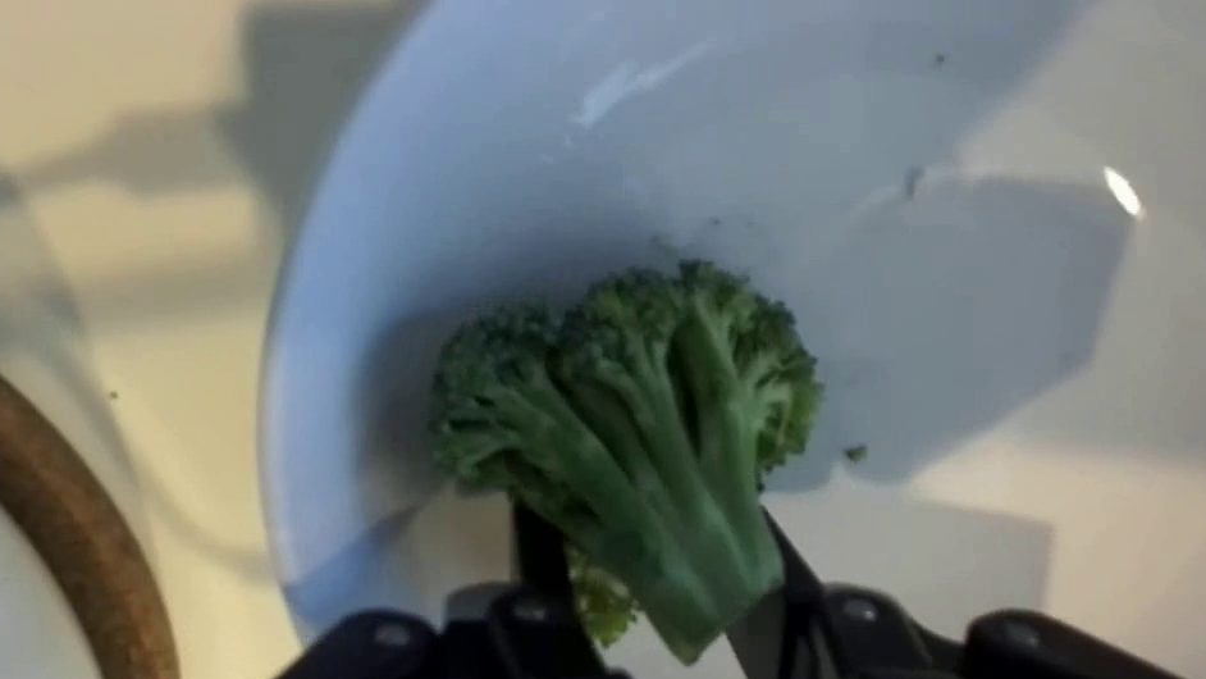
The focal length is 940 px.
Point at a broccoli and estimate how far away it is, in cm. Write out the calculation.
Location: (621, 410)
Edges: (535, 304), (781, 575)
Size in the image = √((781 − 535)² + (575 − 304)²) = 366 px
True size ≈ 5.9 cm
Depth = focal length × true size / size in the image = 940 × 5.9 / 366 = 15.2 cm
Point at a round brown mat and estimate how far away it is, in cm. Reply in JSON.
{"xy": [51, 513], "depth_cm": 18.0}
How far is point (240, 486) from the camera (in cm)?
19.2
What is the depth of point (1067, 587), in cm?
17.7
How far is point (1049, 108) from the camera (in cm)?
15.0
